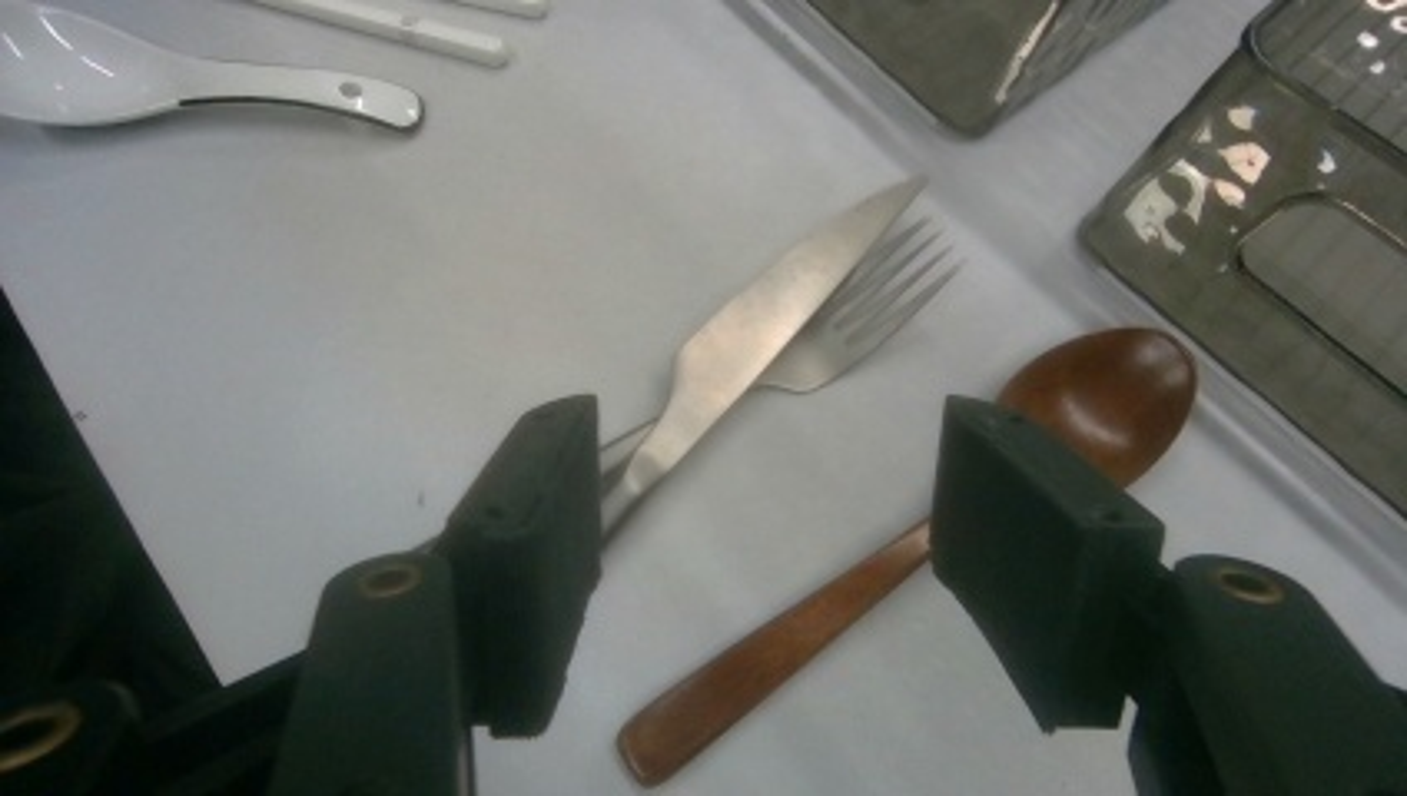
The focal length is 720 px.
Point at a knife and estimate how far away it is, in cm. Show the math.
Pixel: (748, 330)
Endpoints: (715, 315), (767, 361)
Size in pixels = √((767 - 715)² + (361 - 315)²) = 69 px
Physical size ≈ 1.9 cm
Distance = focal length × physical size / size in pixels = 720 × 1.9 / 69 = 19.8 cm
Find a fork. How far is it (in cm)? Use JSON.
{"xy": [897, 280], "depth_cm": 22.0}
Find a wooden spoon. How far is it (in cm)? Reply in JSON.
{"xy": [1106, 389], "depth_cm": 19.3}
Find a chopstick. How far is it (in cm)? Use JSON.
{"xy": [436, 38], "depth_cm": 24.3}
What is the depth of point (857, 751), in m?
0.174
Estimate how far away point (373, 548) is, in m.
0.185
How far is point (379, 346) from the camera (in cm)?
20.4
